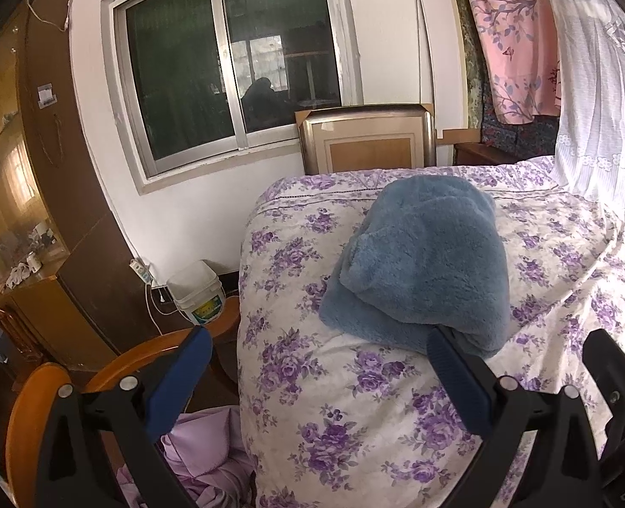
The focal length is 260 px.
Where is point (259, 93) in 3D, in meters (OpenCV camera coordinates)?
(-0.254, -0.763, 1.059)

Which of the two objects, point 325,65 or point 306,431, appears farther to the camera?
point 325,65

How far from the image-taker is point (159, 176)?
1163mm

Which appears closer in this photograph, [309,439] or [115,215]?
[309,439]

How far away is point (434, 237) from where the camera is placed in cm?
22.3

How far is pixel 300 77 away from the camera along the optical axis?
104.4cm

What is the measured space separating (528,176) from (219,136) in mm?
1279

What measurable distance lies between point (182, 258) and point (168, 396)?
1.461m

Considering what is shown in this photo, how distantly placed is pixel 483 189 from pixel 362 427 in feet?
1.723

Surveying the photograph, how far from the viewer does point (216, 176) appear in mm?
1153

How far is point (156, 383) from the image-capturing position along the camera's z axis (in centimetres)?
6.4

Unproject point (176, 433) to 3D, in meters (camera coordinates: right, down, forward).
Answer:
(-0.262, 0.340, 0.363)

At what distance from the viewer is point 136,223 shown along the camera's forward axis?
118.1cm

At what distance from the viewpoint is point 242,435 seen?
0.736 ft

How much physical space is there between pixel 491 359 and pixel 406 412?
0.337 feet

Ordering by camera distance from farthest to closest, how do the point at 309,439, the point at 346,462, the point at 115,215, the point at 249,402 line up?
the point at 115,215, the point at 249,402, the point at 309,439, the point at 346,462

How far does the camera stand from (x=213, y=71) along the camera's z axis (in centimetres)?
95.0

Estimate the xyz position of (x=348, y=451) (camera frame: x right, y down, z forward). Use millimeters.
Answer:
(25, 145, 150)

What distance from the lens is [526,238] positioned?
31.4 centimetres

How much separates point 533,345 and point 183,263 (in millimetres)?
1532

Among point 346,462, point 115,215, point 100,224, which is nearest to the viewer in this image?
point 346,462

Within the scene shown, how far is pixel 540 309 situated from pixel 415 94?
117.0cm

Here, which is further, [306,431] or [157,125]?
[157,125]
